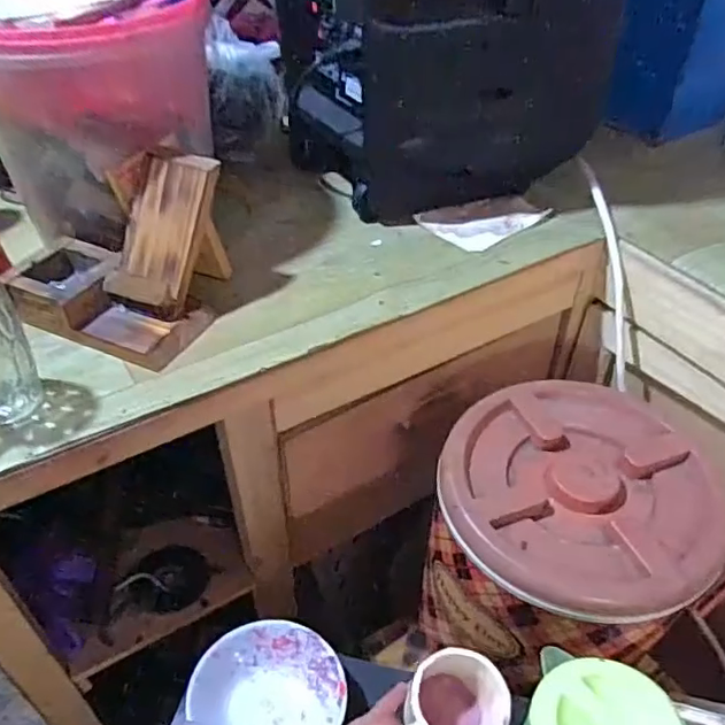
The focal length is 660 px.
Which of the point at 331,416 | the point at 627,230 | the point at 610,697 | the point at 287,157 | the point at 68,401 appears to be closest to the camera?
the point at 610,697

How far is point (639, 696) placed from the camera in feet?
1.548

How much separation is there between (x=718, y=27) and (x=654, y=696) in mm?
827

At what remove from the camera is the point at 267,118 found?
36.51 inches

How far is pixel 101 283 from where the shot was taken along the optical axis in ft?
2.150

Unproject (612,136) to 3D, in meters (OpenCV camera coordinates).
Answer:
(0.328, -0.292, 0.923)

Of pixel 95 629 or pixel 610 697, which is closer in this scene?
pixel 610 697

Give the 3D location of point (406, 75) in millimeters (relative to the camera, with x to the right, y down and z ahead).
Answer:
(45, -301, 744)

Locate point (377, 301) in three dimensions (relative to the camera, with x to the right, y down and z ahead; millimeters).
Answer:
(14, -61, 702)

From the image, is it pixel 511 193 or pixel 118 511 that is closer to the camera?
pixel 118 511

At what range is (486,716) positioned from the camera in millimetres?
514

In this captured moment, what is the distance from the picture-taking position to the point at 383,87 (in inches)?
29.68

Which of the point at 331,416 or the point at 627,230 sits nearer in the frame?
the point at 331,416

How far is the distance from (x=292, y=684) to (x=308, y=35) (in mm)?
742

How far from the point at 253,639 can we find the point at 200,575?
0.633ft

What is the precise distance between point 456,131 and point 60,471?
564mm

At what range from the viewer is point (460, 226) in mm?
818

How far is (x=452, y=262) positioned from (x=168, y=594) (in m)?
0.536

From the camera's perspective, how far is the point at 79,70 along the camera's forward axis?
0.635 meters

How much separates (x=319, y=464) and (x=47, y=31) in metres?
0.491

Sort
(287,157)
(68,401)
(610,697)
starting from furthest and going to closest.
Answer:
(287,157) > (68,401) > (610,697)

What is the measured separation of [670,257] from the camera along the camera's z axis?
765 millimetres

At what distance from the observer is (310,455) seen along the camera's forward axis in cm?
73.1
